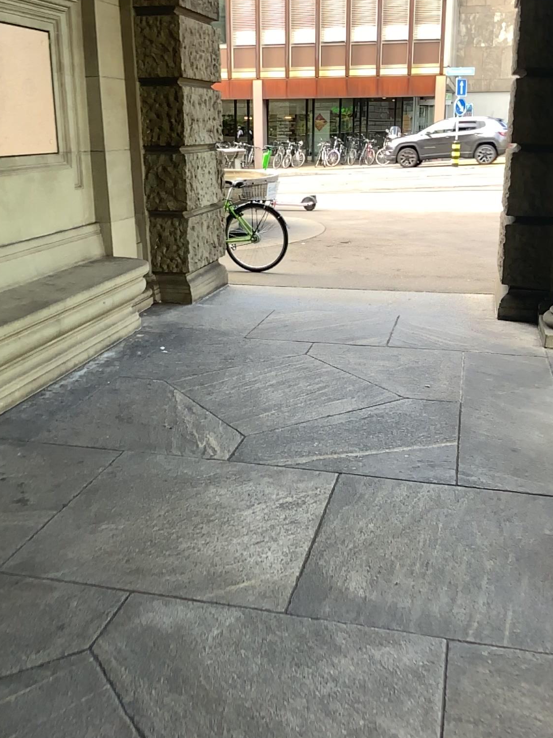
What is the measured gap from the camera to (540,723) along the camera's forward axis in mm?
1986

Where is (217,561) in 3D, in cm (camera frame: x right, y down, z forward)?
(-20, 65, 268)

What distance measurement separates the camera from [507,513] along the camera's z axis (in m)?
2.98

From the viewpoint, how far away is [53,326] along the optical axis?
4.38 meters

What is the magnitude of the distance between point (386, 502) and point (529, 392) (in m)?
1.56

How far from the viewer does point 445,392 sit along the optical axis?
4240mm

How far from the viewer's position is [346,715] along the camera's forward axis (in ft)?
6.58

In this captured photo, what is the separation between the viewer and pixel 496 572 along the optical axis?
2.61 metres

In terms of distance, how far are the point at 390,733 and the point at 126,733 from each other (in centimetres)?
64

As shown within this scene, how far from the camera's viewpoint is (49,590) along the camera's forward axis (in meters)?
2.51

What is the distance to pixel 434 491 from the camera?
10.4 ft

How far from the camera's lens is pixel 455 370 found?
15.0 ft

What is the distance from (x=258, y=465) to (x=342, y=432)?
0.53 m

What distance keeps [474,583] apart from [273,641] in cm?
71

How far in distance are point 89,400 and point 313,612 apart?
2.14 m

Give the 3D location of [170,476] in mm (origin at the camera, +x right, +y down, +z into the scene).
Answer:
(-442, 448, 3288)

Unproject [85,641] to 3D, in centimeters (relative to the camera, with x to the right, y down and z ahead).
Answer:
(-54, 78, 228)
